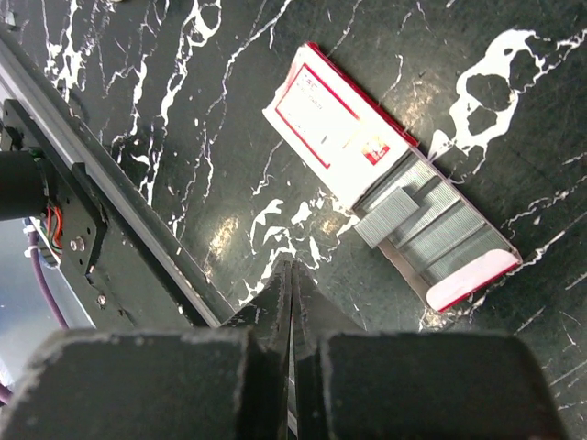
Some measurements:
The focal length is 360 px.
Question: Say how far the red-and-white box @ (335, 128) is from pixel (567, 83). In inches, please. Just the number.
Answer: 3.3

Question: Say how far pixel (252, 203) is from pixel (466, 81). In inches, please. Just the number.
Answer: 4.9

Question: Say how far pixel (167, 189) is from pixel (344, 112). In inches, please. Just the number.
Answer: 5.9

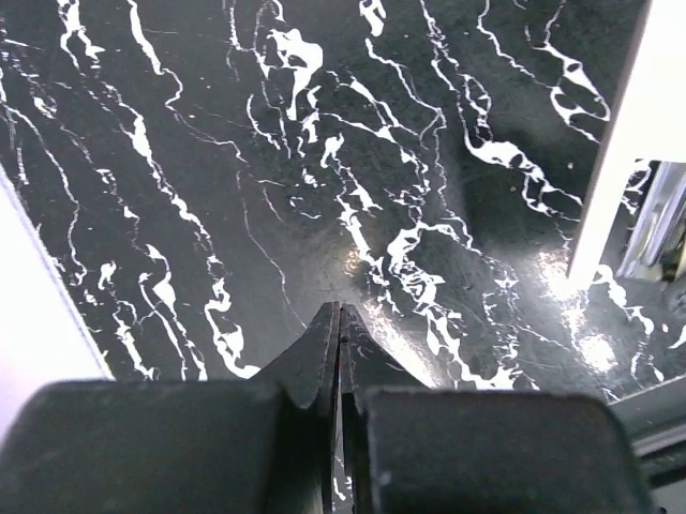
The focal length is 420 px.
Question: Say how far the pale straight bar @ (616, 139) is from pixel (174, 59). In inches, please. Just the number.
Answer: 10.7

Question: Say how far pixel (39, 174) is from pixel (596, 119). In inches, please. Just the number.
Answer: 15.1

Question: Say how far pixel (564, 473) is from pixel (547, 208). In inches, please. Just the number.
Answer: 10.1

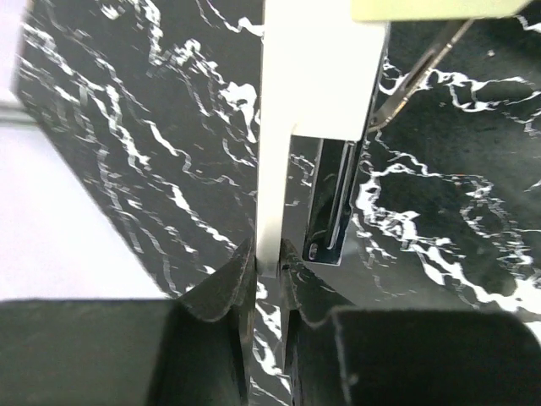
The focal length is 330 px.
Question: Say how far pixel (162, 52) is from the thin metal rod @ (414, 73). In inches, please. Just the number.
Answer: 9.8

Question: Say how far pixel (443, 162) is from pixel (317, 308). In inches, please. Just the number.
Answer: 6.9

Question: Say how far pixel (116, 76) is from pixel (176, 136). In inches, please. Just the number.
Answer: 4.8

